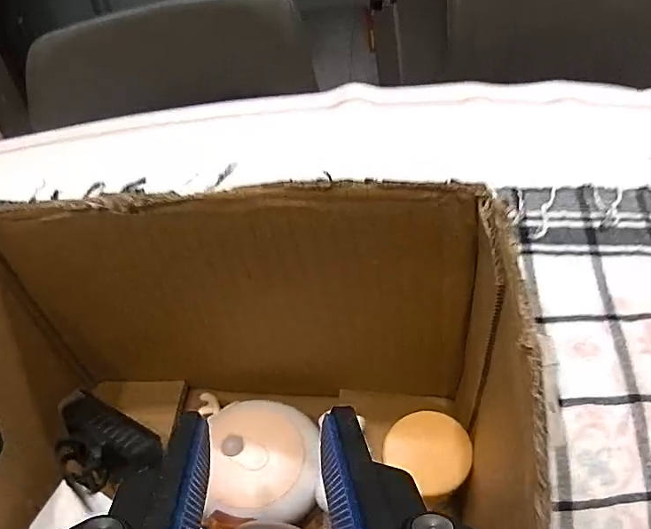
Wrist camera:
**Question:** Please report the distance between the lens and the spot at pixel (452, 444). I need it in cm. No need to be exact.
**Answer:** ~22 centimetres

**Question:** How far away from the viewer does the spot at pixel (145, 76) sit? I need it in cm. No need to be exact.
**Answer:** ~59 centimetres

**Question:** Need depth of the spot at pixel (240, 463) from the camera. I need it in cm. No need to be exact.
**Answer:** ~24 centimetres

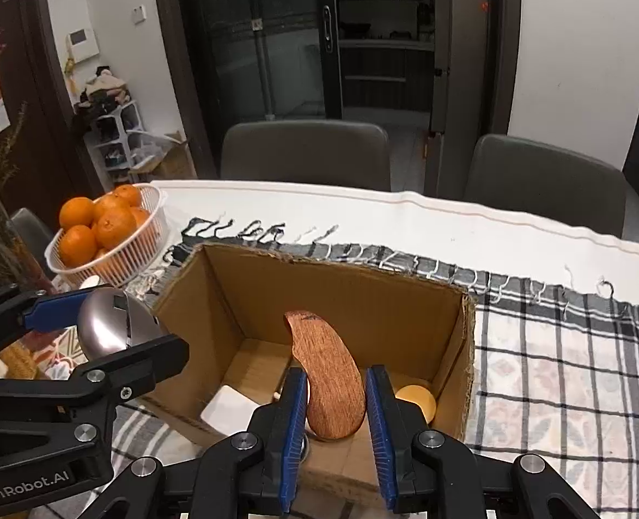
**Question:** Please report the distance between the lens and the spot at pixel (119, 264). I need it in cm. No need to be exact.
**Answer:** ~46 centimetres

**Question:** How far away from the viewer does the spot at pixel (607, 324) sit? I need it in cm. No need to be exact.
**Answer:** ~33 centimetres

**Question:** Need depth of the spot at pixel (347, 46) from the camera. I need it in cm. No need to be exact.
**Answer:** ~268 centimetres

